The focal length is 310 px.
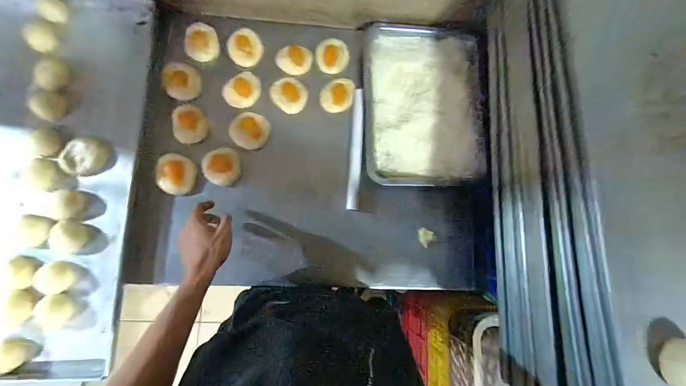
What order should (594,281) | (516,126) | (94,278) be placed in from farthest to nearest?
(94,278) > (516,126) > (594,281)

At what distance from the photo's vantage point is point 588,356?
13.82 inches

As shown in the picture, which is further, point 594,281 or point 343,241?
point 343,241

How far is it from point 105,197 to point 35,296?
0.641 ft

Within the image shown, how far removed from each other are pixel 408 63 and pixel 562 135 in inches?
14.00

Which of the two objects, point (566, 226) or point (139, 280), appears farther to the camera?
point (139, 280)

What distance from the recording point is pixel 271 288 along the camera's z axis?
582 mm

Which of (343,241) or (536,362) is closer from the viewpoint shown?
(536,362)

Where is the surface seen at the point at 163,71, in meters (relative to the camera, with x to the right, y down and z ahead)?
(-0.356, -0.241, 0.619)

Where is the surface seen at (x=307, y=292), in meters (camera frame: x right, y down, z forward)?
(-0.067, 0.187, 0.584)

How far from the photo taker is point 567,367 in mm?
376

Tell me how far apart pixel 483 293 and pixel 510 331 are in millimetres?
185

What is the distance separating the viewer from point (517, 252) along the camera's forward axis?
1.585ft

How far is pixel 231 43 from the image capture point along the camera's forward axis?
25.51 inches

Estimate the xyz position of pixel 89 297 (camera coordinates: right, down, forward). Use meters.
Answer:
(-0.457, 0.188, 0.562)

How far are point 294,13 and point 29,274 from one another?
0.70m

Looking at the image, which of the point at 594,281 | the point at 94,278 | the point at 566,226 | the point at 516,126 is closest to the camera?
the point at 594,281

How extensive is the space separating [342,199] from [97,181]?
1.530 feet

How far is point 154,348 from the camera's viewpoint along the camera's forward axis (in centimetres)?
38.4

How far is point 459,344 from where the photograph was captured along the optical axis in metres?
0.72

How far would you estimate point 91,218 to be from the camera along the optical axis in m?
0.58

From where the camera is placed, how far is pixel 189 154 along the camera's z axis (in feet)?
2.10

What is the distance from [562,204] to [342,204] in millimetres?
359
